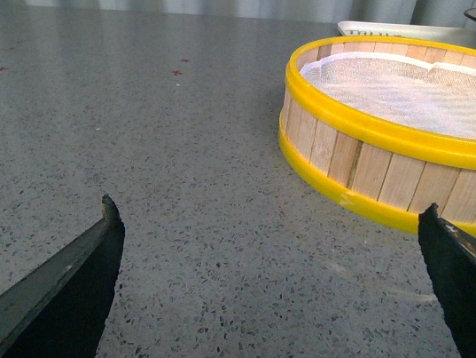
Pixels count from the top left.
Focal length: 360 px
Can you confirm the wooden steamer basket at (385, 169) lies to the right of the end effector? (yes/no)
yes
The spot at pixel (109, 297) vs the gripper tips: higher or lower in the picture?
In the picture, the spot at pixel (109, 297) appears lower than the gripper tips.
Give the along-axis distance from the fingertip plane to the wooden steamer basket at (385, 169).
That'd be 9.6 centimetres.
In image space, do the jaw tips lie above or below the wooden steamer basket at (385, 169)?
The jaw tips appear below the wooden steamer basket at (385, 169) in the picture.
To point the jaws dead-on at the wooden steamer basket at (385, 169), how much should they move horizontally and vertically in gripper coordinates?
Move 7.9 centimetres to the right and 4.4 centimetres down.
